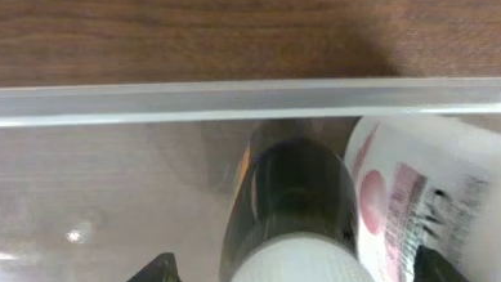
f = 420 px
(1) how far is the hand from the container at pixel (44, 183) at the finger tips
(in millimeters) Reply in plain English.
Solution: About 128 mm.
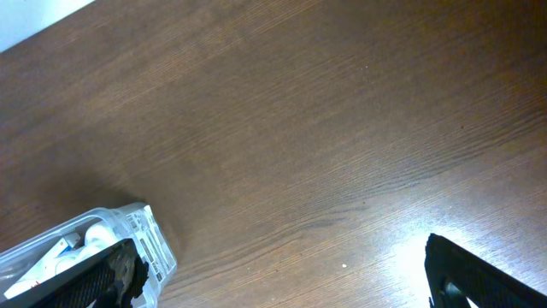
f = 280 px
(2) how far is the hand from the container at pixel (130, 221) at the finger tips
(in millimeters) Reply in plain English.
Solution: About 290 mm.
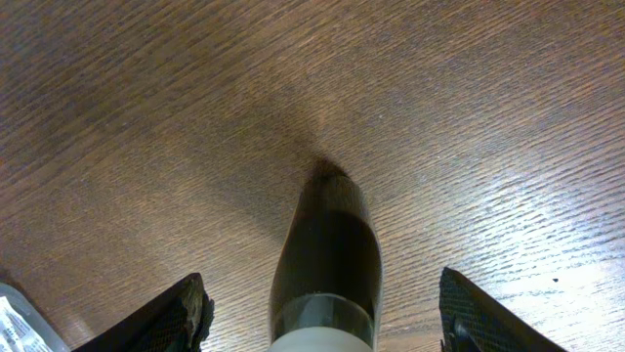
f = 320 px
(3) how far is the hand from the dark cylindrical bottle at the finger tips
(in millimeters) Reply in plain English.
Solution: About 26 mm.
